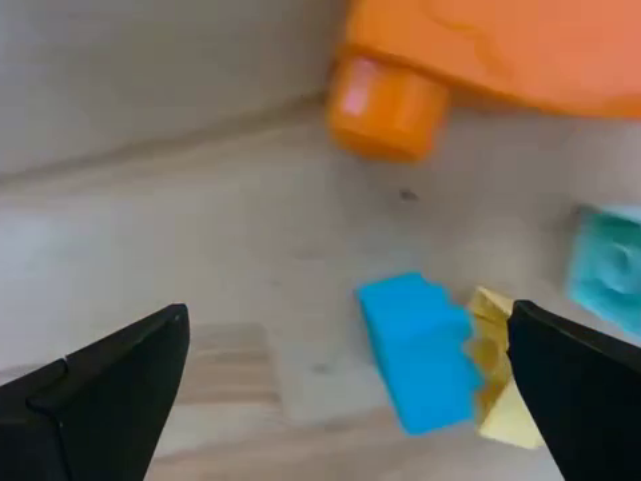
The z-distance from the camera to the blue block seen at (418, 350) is 11 centimeters.
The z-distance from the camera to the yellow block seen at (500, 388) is 11 centimeters.
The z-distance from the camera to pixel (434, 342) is 11 centimeters.
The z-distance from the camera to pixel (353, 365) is 14 centimeters.
